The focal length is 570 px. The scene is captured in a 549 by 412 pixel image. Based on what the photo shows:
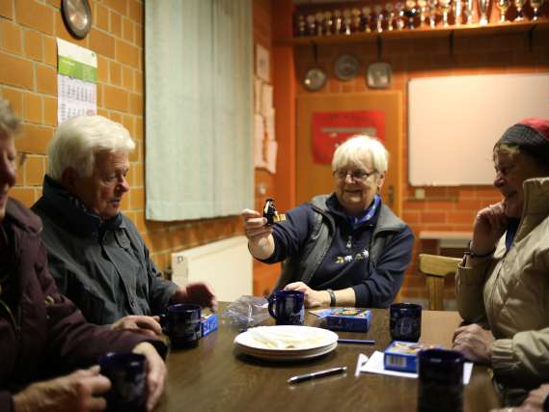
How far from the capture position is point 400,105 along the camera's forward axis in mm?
4831

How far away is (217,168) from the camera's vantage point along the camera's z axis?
352cm

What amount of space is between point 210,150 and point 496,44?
2728 millimetres

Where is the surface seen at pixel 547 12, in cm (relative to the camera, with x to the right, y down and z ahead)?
(215, -153, 448)

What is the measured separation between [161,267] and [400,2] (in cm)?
308

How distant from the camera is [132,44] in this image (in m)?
2.72

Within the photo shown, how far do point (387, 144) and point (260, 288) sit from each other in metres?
1.64

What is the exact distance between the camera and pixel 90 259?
1555 mm

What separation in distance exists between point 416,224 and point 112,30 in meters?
3.13

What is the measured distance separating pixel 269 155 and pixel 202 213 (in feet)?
5.23

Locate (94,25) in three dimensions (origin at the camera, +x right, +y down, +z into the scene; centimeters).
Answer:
(-76, -76, 241)

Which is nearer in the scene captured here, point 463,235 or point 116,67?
point 116,67

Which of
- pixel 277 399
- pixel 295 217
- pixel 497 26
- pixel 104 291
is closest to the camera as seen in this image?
pixel 277 399

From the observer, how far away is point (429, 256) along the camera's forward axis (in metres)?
2.29

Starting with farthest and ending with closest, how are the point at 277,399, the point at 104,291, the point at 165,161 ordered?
the point at 165,161 > the point at 104,291 > the point at 277,399

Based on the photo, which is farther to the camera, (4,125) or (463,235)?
(463,235)

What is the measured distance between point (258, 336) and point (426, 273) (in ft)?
3.61

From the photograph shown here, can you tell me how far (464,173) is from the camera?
185 inches

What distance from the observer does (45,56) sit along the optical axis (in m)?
2.09

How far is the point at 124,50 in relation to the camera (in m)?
2.65

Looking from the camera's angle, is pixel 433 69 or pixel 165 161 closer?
pixel 165 161

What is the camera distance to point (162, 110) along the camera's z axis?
9.39ft

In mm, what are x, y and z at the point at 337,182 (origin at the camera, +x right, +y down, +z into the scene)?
(275, -101, 2491)
